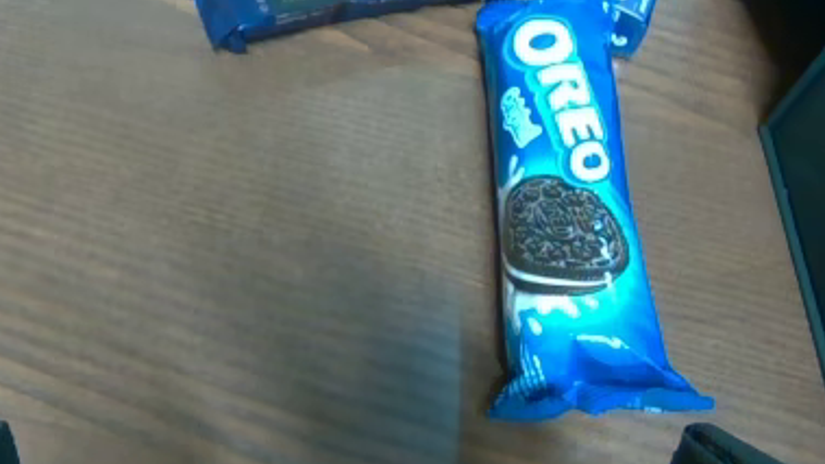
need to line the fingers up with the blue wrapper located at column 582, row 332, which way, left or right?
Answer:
right
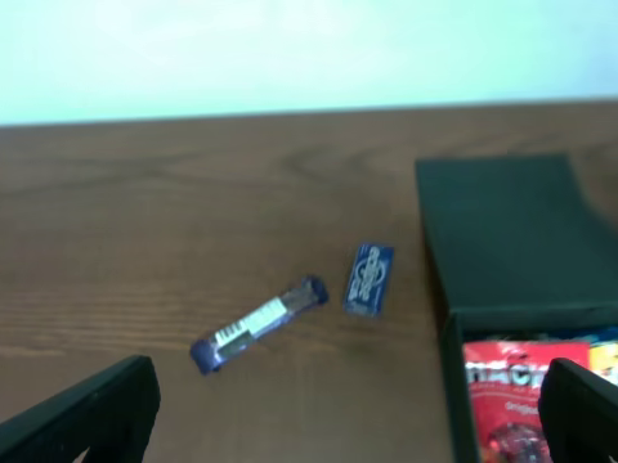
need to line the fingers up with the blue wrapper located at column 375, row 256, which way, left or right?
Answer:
right
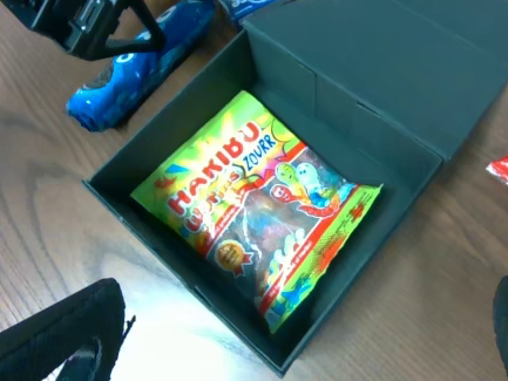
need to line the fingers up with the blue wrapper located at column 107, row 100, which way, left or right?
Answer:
left
